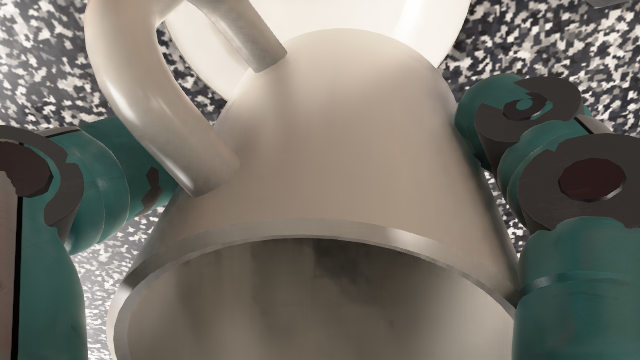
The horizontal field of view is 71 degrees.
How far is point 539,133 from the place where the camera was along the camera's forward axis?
8.6 cm

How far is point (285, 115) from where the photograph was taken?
3.66 inches

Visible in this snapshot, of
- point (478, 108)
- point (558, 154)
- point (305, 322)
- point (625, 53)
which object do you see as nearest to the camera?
point (558, 154)

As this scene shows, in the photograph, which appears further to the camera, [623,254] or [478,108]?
[478,108]

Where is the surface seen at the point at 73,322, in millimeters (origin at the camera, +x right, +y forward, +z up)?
(-35, 64, -20)

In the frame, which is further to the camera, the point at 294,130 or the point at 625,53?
the point at 625,53

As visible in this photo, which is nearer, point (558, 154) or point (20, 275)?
point (20, 275)

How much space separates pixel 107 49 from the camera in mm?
68

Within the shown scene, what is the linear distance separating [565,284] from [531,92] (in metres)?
0.048

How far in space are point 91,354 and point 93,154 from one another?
0.528 meters

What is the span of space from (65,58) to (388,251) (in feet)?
0.816

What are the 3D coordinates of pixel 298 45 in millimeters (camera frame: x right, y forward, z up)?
(-6, 130, 39)

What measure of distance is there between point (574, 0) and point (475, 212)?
260mm

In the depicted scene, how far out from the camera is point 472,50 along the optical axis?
29.3 cm

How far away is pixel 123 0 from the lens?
0.070 metres

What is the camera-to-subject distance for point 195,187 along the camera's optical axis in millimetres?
78

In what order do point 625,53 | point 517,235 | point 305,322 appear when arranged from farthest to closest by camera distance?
point 517,235
point 625,53
point 305,322

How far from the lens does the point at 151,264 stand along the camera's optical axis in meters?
0.073

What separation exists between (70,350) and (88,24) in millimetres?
48

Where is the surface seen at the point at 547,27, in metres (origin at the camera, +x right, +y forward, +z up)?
(0.144, 0.285, 0.096)

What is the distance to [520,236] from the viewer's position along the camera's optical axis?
0.409m

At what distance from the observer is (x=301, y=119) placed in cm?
9.0

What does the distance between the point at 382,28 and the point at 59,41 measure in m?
0.201
